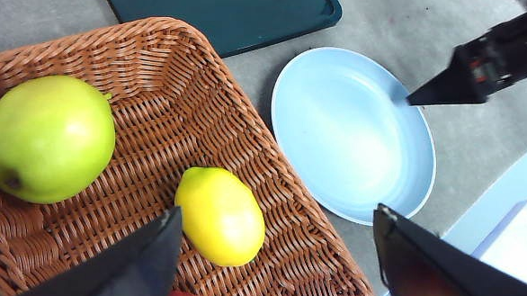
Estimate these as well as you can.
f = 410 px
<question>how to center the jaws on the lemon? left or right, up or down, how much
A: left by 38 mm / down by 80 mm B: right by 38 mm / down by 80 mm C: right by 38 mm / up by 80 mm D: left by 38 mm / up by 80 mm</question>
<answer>A</answer>
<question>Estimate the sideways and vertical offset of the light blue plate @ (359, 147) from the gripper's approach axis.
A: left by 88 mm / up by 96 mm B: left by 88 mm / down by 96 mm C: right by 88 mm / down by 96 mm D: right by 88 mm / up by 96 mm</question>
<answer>C</answer>
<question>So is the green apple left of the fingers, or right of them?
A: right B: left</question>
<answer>B</answer>
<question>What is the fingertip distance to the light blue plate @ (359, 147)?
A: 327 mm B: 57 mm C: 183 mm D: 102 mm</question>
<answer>A</answer>
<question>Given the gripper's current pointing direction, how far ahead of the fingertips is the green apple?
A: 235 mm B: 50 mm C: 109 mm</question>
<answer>C</answer>
